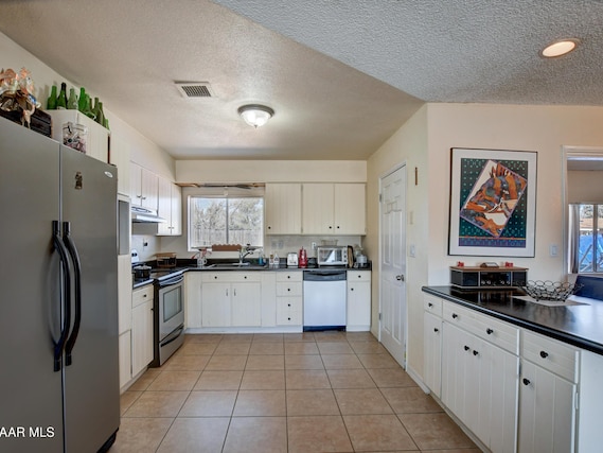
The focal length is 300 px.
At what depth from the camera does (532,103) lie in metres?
2.52

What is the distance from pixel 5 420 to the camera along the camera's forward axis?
1.05 metres

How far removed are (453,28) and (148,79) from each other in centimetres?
193

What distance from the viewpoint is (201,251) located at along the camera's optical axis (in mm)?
4449

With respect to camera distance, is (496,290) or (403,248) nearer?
(496,290)

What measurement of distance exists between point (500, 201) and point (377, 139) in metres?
1.48

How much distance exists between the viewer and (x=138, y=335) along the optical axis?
8.60 feet

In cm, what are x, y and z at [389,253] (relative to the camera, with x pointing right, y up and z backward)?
(100, -30, -344)

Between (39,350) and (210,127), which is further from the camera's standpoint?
(210,127)

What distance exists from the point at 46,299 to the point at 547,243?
340cm

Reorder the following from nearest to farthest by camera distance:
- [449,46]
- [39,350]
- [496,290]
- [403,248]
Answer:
1. [39,350]
2. [449,46]
3. [496,290]
4. [403,248]

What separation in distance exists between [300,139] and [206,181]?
1.69 m

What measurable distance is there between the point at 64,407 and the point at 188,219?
11.3ft

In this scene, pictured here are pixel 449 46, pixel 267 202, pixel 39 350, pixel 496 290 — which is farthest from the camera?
pixel 267 202

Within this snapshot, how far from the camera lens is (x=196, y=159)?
14.1ft

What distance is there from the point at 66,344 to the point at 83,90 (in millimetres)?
1700

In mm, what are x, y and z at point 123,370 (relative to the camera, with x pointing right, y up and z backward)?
(-1473, -1190, -2378)

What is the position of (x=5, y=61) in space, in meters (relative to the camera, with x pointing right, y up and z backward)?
(-1.68, 0.94, -1.60)

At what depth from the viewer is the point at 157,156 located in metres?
3.62

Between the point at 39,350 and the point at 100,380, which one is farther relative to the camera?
the point at 100,380

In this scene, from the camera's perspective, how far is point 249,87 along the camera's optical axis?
2.20m

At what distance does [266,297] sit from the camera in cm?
404

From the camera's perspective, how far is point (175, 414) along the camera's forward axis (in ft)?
7.19
